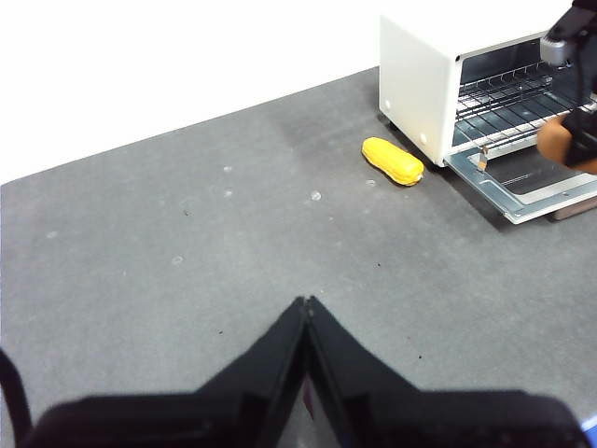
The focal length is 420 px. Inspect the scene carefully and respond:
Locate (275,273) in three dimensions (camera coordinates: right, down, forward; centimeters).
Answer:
(-4.0, 6.6, 56.6)

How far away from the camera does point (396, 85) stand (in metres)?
0.681

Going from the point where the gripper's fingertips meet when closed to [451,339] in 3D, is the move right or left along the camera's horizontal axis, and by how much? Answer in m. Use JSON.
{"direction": "right", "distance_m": 0.158}

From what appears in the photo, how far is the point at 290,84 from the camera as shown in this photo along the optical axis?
3.021 feet

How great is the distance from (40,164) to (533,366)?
87.2cm

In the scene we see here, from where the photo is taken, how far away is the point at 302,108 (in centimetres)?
86.9

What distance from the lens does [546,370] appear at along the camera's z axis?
1.406 feet

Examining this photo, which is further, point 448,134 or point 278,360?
point 448,134

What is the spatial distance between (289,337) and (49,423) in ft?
0.179

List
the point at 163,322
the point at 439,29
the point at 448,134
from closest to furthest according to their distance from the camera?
1. the point at 163,322
2. the point at 439,29
3. the point at 448,134

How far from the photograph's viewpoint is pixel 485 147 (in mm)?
617

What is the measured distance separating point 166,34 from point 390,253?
55.9 centimetres

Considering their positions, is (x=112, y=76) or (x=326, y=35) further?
(x=326, y=35)

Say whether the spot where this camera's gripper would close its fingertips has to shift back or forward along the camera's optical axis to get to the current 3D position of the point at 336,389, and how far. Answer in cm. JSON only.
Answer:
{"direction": "back", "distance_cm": 4.5}

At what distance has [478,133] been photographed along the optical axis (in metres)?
0.681

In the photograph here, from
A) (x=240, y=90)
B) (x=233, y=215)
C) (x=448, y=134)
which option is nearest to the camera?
(x=448, y=134)

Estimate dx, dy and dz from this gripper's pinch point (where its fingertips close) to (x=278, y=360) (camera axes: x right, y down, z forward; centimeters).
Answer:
(-0.7, -0.1, -3.4)

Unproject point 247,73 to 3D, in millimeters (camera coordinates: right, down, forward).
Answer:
(-118, -308, 866)

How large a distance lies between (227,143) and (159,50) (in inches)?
7.87

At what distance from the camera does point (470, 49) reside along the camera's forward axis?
1.712 feet

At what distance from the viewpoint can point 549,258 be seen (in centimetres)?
52.5

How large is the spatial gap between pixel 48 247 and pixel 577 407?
0.718 meters

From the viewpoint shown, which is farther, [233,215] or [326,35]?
[326,35]

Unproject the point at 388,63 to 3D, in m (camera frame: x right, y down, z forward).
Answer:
(0.134, -0.260, 0.683)

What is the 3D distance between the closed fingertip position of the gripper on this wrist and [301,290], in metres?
0.421

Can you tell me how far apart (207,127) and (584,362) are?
0.732 m

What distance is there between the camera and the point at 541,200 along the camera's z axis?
533 mm
